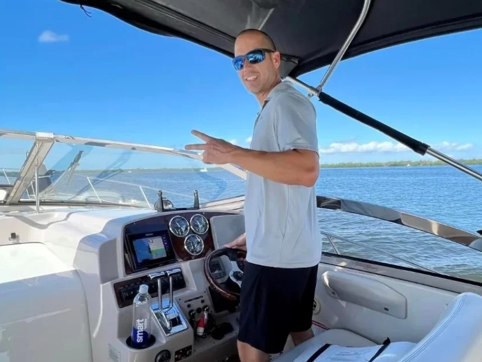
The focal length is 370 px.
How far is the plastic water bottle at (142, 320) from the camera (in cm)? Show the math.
Edge pixels: (143, 284), (139, 348)
True size ≈ 27.1 cm
Apparent size = √((143 − 139)² + (348 − 284)²) = 64 px
Depth = focal length × true size ÷ apparent size = 370 × 27.1 ÷ 64 = 156.7 cm
